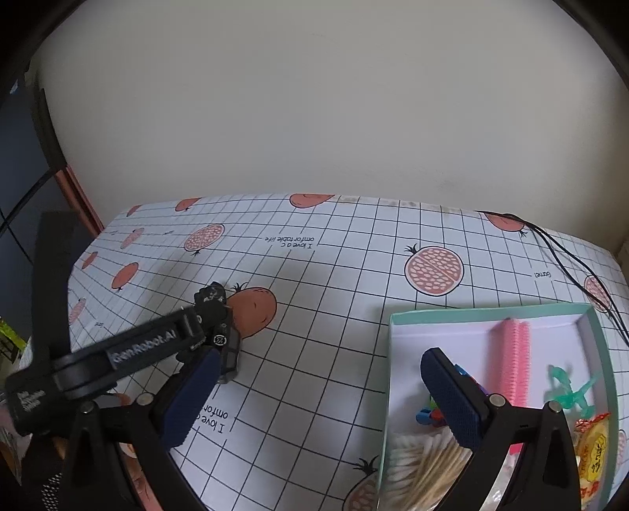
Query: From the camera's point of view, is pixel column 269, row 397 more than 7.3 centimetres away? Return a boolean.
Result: True
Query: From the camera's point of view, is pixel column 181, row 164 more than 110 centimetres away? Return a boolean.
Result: False
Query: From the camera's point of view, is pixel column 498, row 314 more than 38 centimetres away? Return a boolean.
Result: False
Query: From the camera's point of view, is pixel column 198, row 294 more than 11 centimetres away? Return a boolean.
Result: True
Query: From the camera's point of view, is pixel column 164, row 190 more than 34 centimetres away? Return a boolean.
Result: True
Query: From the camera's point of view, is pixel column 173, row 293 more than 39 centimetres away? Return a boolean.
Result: False
